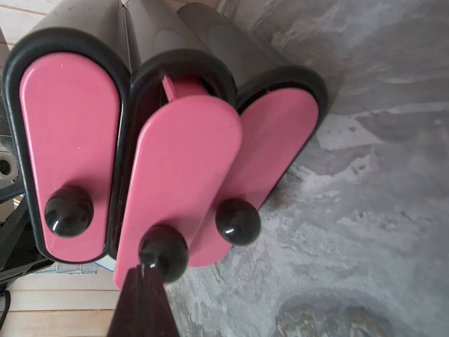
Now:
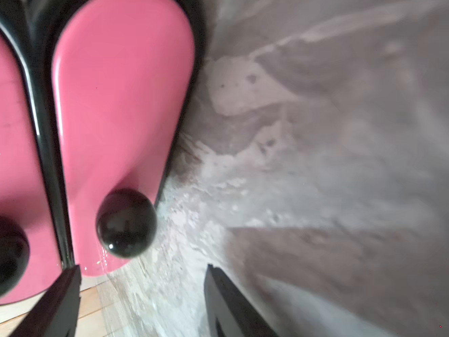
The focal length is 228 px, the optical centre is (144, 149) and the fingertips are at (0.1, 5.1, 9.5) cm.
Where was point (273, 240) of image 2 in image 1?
[357, 230]
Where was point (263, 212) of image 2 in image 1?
[351, 212]
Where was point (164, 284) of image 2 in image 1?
[243, 284]
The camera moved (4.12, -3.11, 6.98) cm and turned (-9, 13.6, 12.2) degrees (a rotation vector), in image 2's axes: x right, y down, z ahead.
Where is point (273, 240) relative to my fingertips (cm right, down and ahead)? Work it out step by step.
Same point in image 1: (357, 230)
Lens distortion: small
With the camera's turn undone = (357, 230) rotated by (9, -13.6, -12.2) degrees = (275, 149)
Parallax in y = 149 - 240 = -91 px
Pixels from centre = 149 - 149 = 0 px
Depth = (focal length * move down - pixels from centre * move ahead) / parallax = (228 * (-3.11) - 0 * 6.98) / (-91) = (-709.08 - 0) / (-91) = -709.08 / (-91) = 7.8 cm
Right of the camera: about 4.4 cm
Down from the camera: about 2.9 cm
Offset = (right, down, depth) - fingertips = (4.4, 2.9, 7.8) - (0.1, 5.1, 9.5) = (4.3, -2.2, -1.7) cm
If I closed now, would that point be between the fingertips? no
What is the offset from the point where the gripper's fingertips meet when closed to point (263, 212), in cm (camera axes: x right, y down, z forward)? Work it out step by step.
Same point in image 1: (351, 212)
Lens distortion: small
With the camera's turn undone = (351, 212) rotated by (9, -13.6, -12.2) degrees = (270, 136)
Parallax in y = 136 - 212 = -76 px
Pixels from centre = 136 - 149 = -13 px
Depth = (focal length * move down - pixels from centre * move ahead) / parallax = (228 * (-3.11) - (-13) * 6.98) / (-76) = (-709.08 - (-90.74)) / (-76) = -618.34 / (-76) = 8.1 cm
Right of the camera: about 4.3 cm
Down from the camera: about 2.1 cm
Offset = (right, down, depth) - fingertips = (4.3, 2.1, 8.1) - (0.1, 5.1, 9.5) = (4.2, -3.0, -1.4) cm
If I closed now, would that point be between the fingertips? no
